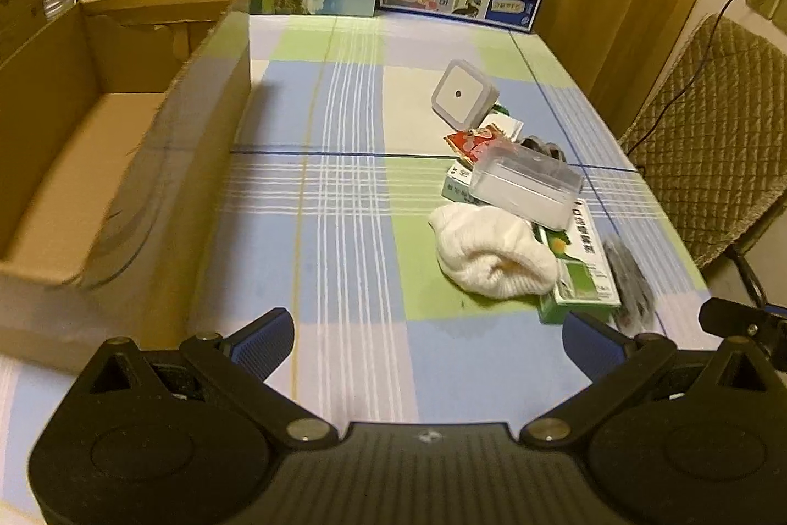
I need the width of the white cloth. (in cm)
8.7
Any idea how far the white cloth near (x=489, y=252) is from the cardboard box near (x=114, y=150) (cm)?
37.3
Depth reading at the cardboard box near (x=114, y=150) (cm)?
32.0
